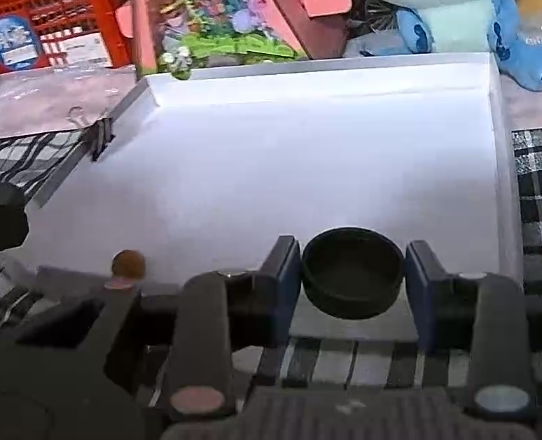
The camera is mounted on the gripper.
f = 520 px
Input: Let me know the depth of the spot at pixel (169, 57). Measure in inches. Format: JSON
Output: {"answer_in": 17.3}
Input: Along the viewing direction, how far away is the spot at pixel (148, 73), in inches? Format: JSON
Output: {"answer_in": 17.9}
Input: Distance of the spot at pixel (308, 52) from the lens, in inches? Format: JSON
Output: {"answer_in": 15.6}
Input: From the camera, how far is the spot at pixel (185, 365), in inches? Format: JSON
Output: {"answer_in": 2.8}
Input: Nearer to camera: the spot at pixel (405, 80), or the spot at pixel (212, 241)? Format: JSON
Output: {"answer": "spot at pixel (212, 241)"}
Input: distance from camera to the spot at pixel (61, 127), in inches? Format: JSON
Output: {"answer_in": 18.8}
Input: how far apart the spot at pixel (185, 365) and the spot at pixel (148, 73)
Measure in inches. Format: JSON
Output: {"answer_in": 16.7}
